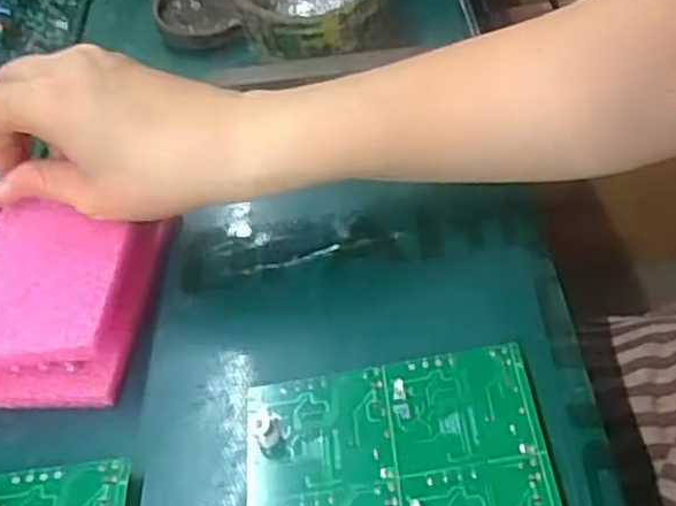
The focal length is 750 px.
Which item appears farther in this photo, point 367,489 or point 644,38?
point 644,38

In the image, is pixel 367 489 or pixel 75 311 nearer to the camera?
pixel 367 489

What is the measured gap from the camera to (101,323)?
0.315 meters

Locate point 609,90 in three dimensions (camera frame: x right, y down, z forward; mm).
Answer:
(120, -72, 313)

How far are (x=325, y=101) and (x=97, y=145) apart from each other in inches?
3.73

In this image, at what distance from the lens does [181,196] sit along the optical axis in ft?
1.042

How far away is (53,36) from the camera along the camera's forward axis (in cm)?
48.8

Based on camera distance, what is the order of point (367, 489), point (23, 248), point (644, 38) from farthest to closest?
1. point (23, 248)
2. point (644, 38)
3. point (367, 489)

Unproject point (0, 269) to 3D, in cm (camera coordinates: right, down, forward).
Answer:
(-14.5, 0.5, 34.2)

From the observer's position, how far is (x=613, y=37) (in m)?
0.308

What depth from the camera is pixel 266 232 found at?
372mm

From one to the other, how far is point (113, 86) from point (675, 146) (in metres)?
0.247

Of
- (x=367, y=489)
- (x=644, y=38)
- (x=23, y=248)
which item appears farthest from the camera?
(x=23, y=248)

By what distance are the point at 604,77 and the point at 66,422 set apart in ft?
0.876

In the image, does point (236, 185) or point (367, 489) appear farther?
point (236, 185)

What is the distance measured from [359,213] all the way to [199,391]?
115 mm

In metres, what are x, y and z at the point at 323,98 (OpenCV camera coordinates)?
(-0.005, -0.068, 0.321)

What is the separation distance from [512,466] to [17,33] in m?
0.388

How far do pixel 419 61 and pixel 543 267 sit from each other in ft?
0.361

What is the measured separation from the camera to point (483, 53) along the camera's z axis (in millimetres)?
322

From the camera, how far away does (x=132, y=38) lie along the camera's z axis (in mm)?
513

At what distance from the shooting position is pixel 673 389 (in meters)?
0.405

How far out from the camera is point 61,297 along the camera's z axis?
32.6cm
